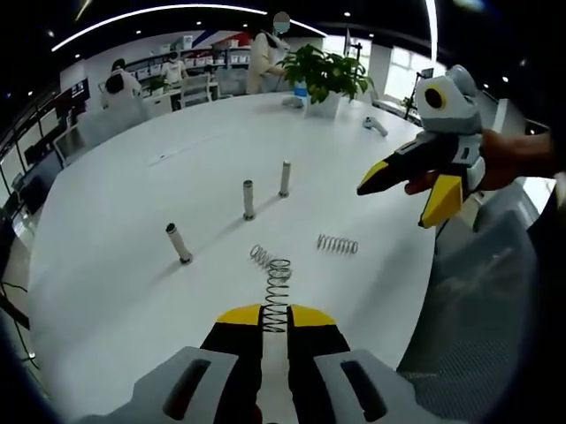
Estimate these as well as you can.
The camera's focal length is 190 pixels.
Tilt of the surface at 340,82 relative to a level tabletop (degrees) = 67
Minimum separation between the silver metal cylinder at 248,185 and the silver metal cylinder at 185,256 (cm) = 8.8
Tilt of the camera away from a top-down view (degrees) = 47
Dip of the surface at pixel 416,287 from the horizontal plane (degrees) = 0
